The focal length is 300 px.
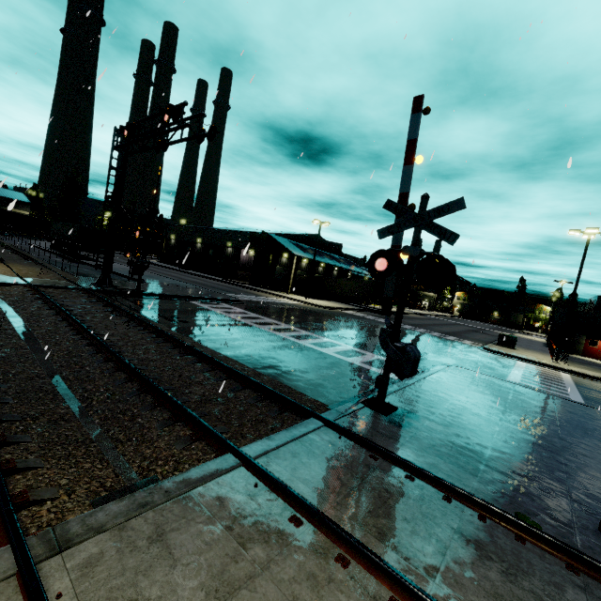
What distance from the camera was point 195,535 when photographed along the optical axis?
10.0 ft

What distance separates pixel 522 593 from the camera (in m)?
3.12

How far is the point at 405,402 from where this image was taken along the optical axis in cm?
805

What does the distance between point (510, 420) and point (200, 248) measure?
52.7 m

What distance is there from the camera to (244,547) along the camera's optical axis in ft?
9.91

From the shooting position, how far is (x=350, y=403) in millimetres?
7199

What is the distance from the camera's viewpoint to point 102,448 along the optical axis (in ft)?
14.6

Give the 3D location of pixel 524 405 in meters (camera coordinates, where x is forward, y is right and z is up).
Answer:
(9.94, 7.41, -3.46)

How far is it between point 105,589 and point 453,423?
7.11 metres

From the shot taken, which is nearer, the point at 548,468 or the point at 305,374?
the point at 548,468

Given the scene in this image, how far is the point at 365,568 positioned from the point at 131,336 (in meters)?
9.20

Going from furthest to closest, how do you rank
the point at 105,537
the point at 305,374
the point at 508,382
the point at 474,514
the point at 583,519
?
the point at 508,382, the point at 305,374, the point at 583,519, the point at 474,514, the point at 105,537

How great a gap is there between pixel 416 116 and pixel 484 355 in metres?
19.3

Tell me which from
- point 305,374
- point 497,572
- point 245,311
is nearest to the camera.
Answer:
point 497,572

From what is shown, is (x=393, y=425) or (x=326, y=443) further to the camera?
(x=393, y=425)

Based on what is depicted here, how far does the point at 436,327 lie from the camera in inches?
1470

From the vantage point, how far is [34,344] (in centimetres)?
783

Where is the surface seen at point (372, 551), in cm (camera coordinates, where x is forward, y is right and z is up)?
(308, 74, -257)

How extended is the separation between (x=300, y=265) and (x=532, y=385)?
3885 centimetres

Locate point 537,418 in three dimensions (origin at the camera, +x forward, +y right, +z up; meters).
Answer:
(8.84, 6.98, -3.47)

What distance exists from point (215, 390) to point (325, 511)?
3896 millimetres

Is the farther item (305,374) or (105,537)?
(305,374)

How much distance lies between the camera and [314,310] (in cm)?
2950
